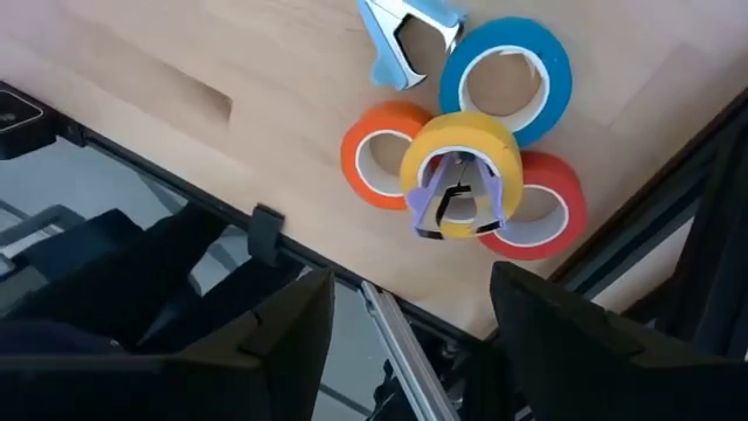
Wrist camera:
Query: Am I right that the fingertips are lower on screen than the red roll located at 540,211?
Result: Yes.
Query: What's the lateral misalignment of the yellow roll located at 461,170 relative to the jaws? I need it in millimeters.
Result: 31 mm to the right.
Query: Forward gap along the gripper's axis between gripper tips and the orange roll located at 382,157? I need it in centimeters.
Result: 14.9 cm.
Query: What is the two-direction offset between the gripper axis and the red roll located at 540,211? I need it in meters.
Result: 0.091 m to the right; 0.025 m down.
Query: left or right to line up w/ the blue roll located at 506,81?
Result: Right.
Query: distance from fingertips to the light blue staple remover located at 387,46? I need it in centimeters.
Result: 13.1 cm.
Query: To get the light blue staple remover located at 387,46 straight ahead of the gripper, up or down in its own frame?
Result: Up.
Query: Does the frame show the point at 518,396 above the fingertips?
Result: No.
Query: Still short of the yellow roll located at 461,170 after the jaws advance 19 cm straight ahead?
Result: No.
